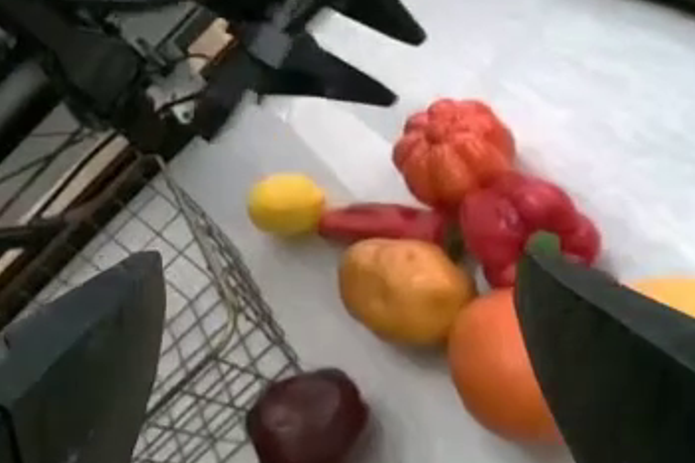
If the gripper closed right now aiming at the red bell pepper at pixel column 521, row 206, on which side of the red bell pepper at pixel column 521, row 206, from the camera's view, would the gripper close, left or right?
Left.
If the photo were rotated 180 degrees, which side of the red bell pepper at pixel column 521, row 206 would the yellow lemon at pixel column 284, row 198 be on, left or right?
Right.
